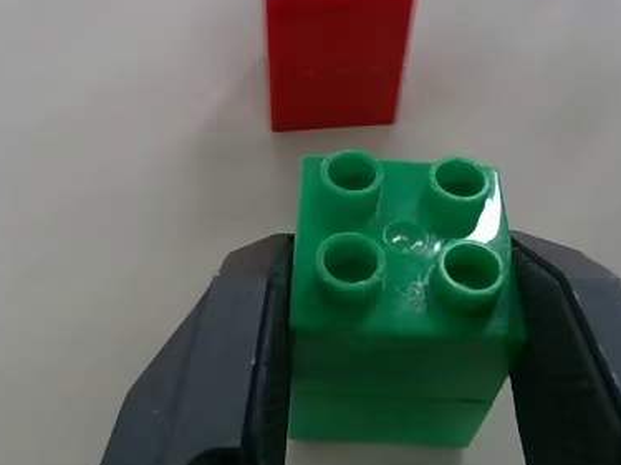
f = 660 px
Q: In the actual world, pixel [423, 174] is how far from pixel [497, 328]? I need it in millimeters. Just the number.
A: 26
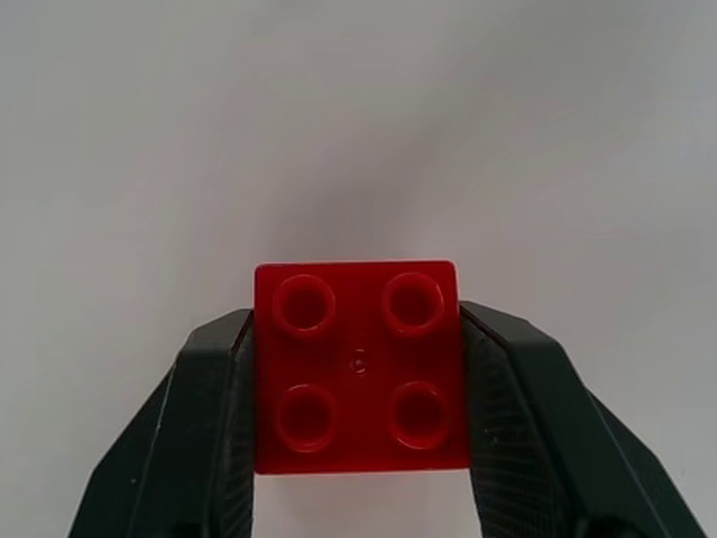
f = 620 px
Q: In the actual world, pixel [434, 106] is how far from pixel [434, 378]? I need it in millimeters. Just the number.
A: 81
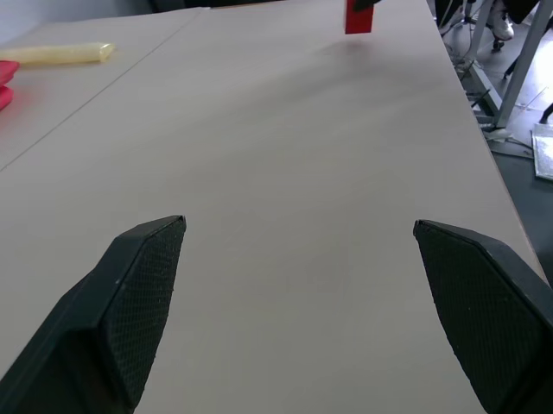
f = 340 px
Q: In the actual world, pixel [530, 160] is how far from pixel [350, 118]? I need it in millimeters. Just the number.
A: 1247
